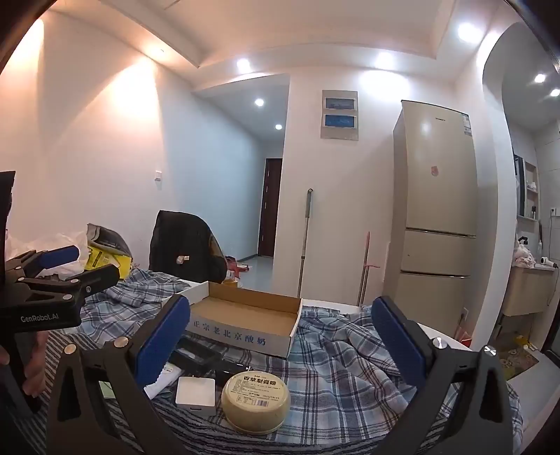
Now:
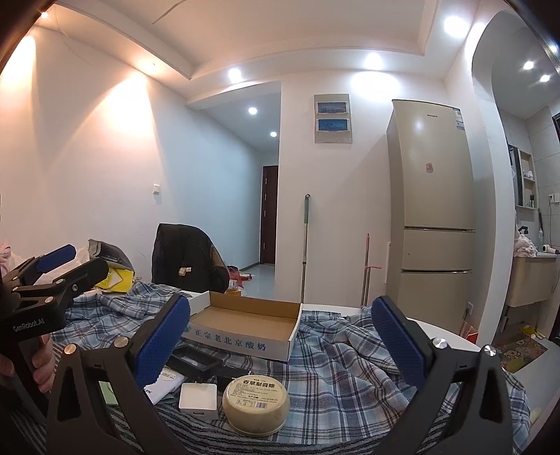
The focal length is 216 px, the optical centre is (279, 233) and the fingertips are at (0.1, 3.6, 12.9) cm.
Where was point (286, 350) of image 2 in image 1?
[287, 346]
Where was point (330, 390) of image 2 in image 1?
[330, 388]
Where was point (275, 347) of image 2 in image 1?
[275, 342]
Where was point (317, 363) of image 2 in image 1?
[316, 360]
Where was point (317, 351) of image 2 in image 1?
[316, 348]
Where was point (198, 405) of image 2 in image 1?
[196, 400]
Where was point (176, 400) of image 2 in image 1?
[173, 394]
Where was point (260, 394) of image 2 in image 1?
[261, 391]
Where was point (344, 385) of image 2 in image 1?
[344, 384]
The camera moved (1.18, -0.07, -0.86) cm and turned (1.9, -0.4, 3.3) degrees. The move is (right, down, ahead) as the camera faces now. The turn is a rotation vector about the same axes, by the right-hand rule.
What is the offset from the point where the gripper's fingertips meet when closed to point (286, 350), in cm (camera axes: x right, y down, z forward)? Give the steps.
Match in image 1: (287, 346)
Lens distortion: too large to triangulate
Depth by eye ~ 29.2 cm
Right of the camera ~ 1.2 cm
Down from the camera ~ 17.7 cm
Offset = (right, down, depth) - fingertips = (1.2, 17.7, 29.2) - (0.1, 3.6, 12.9) = (1.1, 14.1, 16.3) cm
If I closed now, would that point be between the fingertips? no
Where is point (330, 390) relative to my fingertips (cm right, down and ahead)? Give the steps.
Match in image 1: (330, 388)
Lens distortion: too large to triangulate
Depth by eye ~ 23.4 cm
Right of the camera ~ 7.1 cm
Down from the camera ~ 21.6 cm
Offset = (right, down, depth) - fingertips = (7.1, 21.6, 23.4) - (0.1, 3.6, 12.9) = (7.0, 18.0, 10.5) cm
If I closed now, would that point be between the fingertips? no
